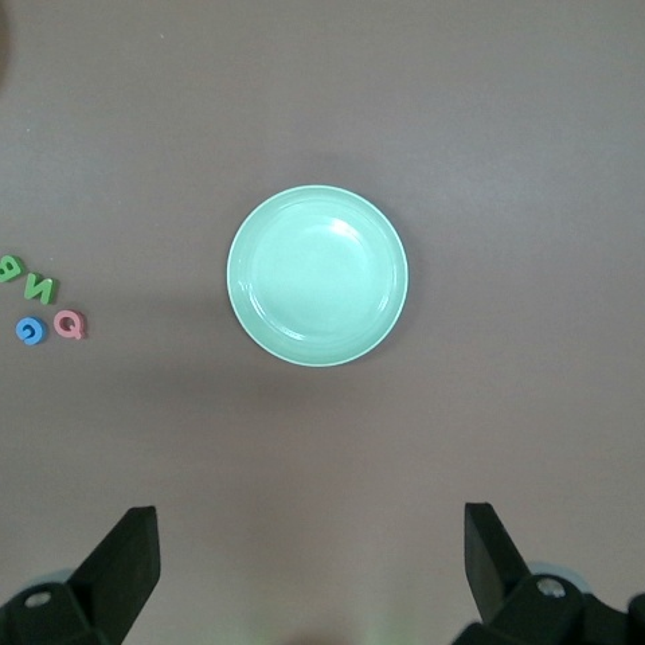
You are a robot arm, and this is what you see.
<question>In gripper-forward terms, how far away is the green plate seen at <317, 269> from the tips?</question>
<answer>about 43.6 cm</answer>
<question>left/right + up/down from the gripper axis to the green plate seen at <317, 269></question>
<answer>left: 1.7 cm and up: 7.2 cm</answer>
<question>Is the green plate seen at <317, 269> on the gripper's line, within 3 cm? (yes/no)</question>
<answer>no</answer>
